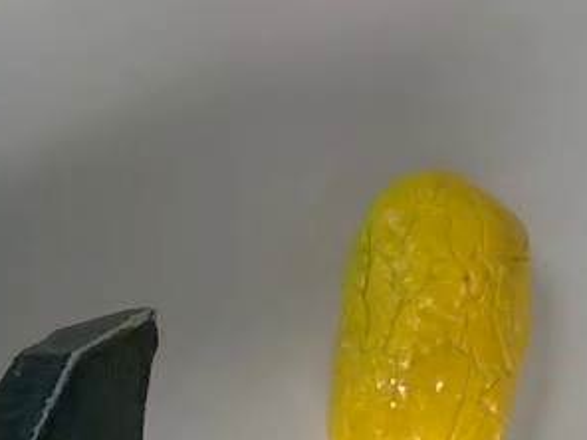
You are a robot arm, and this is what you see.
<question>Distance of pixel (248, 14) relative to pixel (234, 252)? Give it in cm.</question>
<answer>~7.6 centimeters.</answer>
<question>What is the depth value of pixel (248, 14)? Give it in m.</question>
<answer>~0.240 meters.</answer>
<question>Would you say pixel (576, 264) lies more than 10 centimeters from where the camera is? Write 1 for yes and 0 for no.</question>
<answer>1</answer>
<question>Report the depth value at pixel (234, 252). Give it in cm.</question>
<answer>~21.1 centimeters.</answer>
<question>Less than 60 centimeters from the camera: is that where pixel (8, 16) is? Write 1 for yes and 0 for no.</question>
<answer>1</answer>
